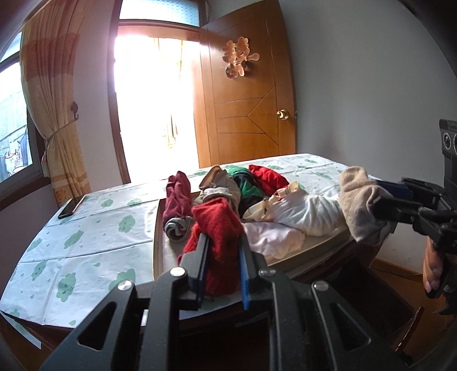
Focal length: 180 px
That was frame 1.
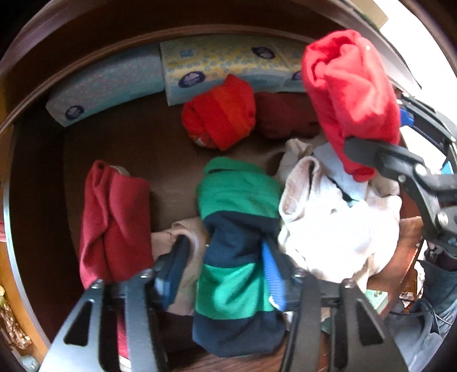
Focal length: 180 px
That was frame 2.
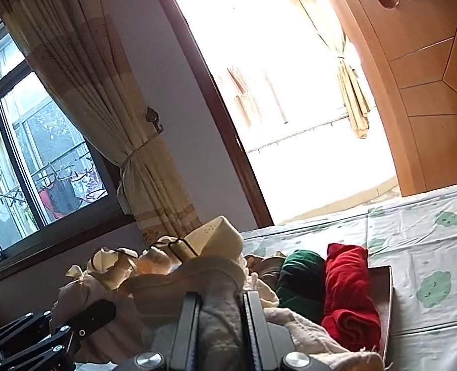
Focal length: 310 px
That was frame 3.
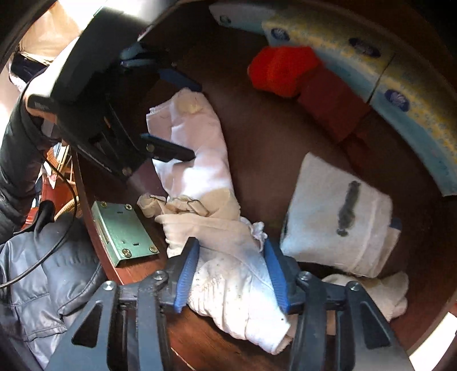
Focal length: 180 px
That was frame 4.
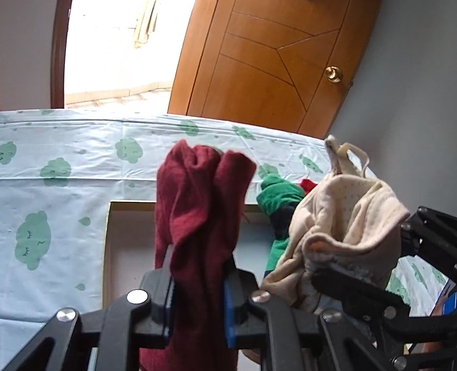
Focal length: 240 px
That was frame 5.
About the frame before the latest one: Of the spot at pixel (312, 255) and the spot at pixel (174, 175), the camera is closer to the spot at pixel (312, 255).
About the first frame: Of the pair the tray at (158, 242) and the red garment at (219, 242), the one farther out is the tray.
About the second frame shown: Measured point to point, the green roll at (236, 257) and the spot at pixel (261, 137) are 17.1 centimetres apart.
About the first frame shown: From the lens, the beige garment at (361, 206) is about 10.7 centimetres away.
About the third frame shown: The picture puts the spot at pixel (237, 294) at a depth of 11.8 centimetres.
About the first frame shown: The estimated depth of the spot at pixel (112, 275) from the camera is 20.6 centimetres.
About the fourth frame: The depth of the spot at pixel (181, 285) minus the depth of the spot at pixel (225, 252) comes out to -3.5 centimetres.
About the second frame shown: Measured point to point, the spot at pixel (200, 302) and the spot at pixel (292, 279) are 6.7 centimetres apart.
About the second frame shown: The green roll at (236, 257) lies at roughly 10.8 centimetres from the camera.
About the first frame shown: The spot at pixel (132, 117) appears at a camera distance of 225.1 centimetres.
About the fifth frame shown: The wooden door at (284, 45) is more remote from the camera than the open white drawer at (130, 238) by 69.7 centimetres.
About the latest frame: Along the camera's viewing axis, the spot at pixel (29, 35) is 50.4 centimetres out.
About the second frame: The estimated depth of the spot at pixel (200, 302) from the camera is 10.4 centimetres.
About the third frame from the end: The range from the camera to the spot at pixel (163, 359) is 7.3 centimetres.
